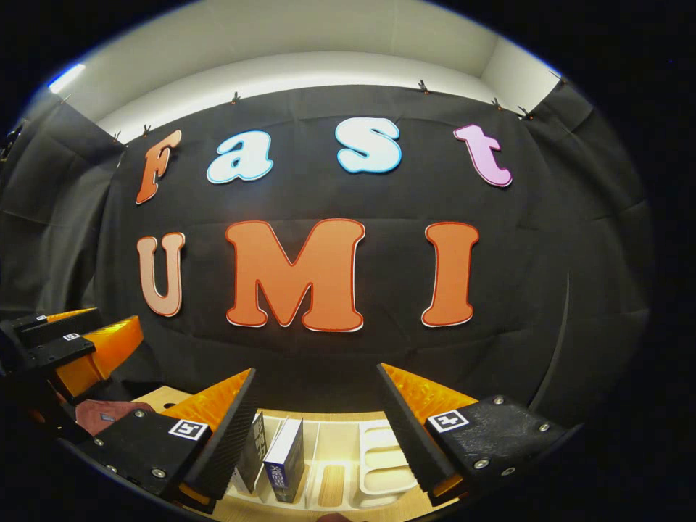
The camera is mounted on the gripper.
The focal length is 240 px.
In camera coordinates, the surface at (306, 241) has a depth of 0.516m.
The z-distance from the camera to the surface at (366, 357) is 0.534m.
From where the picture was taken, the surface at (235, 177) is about 0.565m away.
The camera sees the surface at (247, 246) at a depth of 0.518m.
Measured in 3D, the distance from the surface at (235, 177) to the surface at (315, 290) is 0.430m.
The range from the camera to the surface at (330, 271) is 0.514m.
